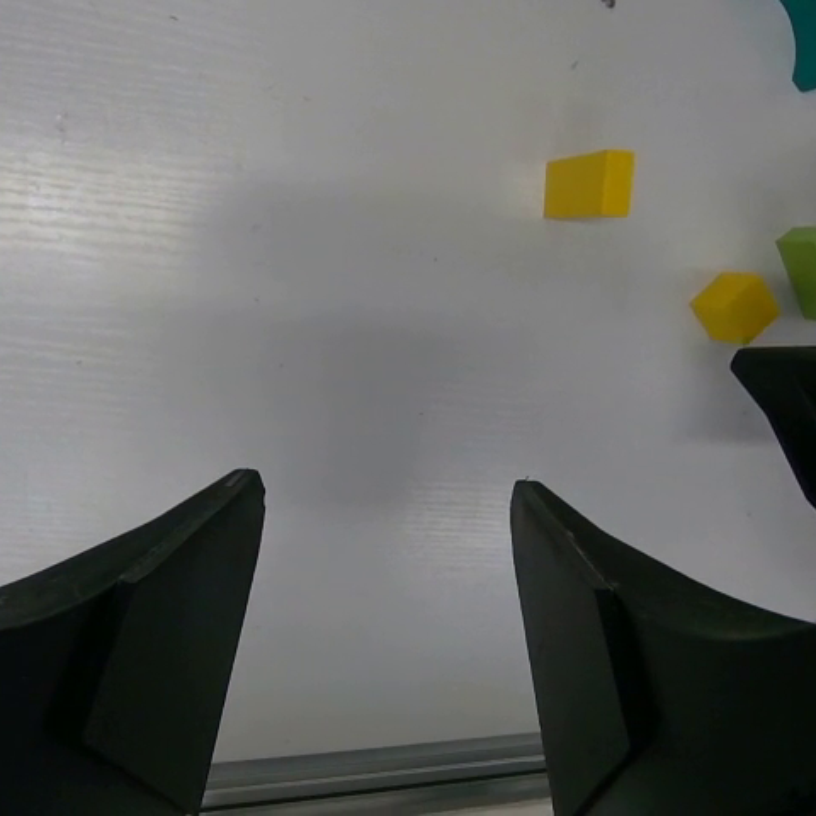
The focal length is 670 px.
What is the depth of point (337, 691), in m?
0.341
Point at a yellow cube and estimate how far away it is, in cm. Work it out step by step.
Position in the image: (589, 186)
Endpoints: (589, 155), (589, 216)
Apparent size = 216 - 155 = 61 px
Physical size ≈ 2.4 cm
Depth = focal length × physical size / apparent size = 670 × 2.4 / 61 = 26.4 cm
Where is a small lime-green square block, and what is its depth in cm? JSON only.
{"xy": [811, 250], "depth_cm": 32.6}
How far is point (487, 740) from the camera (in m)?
0.376
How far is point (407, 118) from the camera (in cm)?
27.9
